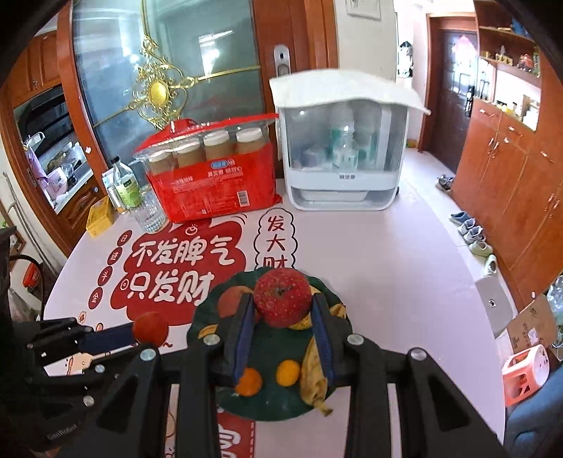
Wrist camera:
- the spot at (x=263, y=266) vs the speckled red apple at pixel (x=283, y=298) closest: the speckled red apple at pixel (x=283, y=298)
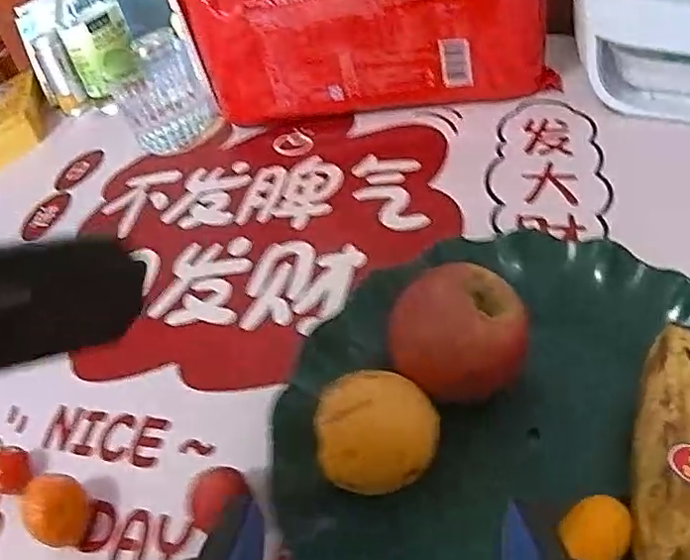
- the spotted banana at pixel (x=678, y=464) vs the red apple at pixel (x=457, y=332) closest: the spotted banana
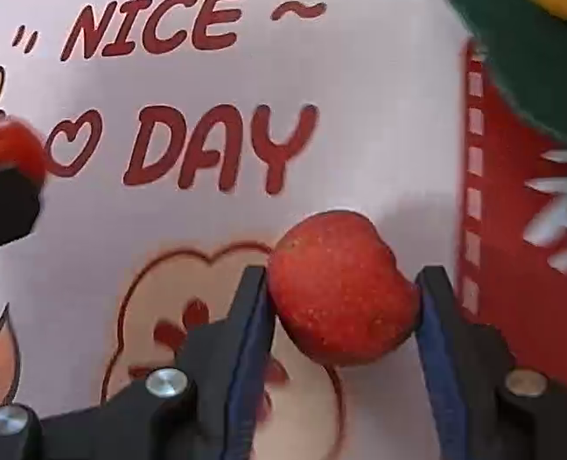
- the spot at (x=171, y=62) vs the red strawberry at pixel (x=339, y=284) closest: the red strawberry at pixel (x=339, y=284)
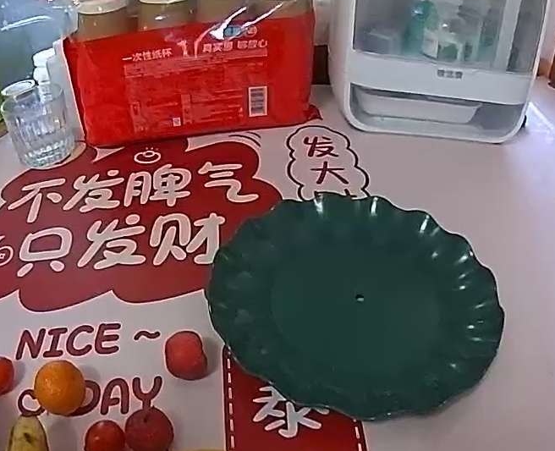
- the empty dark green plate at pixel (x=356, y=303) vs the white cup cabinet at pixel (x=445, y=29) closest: the empty dark green plate
